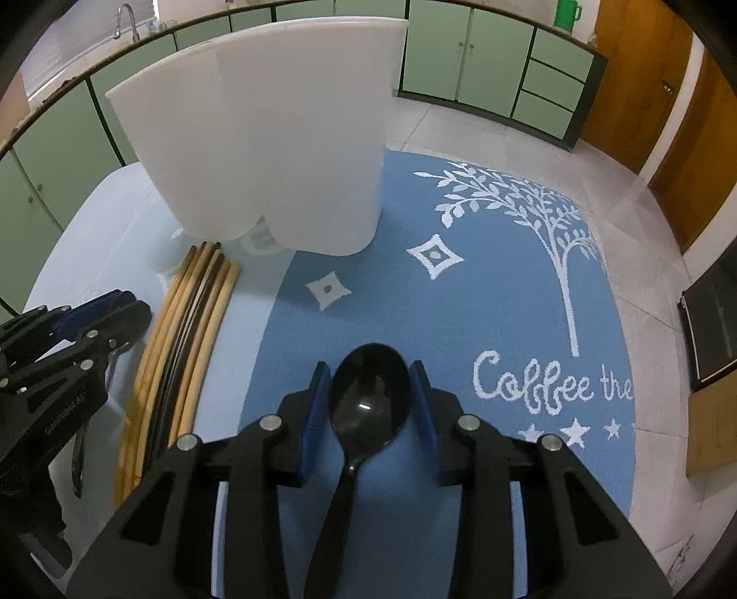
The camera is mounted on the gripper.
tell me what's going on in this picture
a black gripper is over a spoon on a blue patterned mat, with sticks and a white container nearby and a kitchen in the background.
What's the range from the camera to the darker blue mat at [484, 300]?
0.145 m
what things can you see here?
a spoon, chopsticks, a white container, a blue mat, gripper jaws, cabinets and doors
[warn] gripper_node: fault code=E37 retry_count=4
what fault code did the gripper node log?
the gripper node logged fault code E37.
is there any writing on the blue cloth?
yes, there is
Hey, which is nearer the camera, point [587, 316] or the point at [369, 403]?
The point at [369, 403]
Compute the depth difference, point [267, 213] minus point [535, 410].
0.027 m
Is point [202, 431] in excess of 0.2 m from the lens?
No
